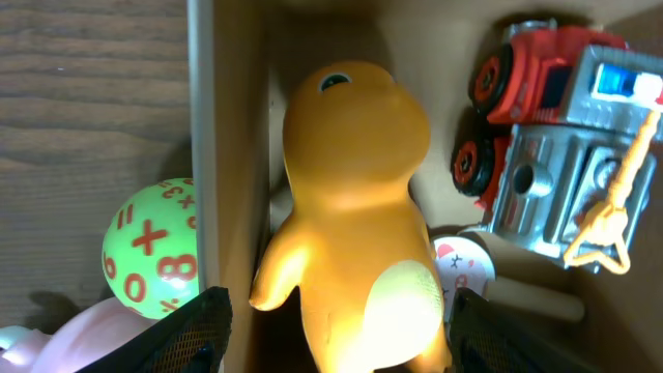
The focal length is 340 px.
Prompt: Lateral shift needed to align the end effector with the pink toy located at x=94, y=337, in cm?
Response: The left/right gap between the gripper fingers and the pink toy located at x=94, y=337 measures 11.6 centimetres left.

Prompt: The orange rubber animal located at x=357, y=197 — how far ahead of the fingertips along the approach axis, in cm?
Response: Depth-wise, along the approach, the orange rubber animal located at x=357, y=197 lies in front of the fingers by 3.9 centimetres.

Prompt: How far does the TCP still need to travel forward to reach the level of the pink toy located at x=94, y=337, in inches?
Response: Counting only the direction the gripper points, the pink toy located at x=94, y=337 is ahead of the jaw tips by 1.7 inches.

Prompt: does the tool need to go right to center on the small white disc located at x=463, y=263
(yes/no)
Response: Yes.

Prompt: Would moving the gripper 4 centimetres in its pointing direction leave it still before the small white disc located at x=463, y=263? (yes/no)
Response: Yes.

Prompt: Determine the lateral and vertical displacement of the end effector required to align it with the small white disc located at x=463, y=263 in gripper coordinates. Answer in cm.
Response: The in-plane displacement from the gripper axis to the small white disc located at x=463, y=263 amounts to 7.7 centimetres right and 5.5 centimetres down.

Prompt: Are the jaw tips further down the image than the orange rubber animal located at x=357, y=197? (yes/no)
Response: Yes.

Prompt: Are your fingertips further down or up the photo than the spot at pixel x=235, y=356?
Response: In the photo, the fingertips appear further up.

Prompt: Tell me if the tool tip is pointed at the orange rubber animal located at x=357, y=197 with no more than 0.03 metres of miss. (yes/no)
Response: Yes.

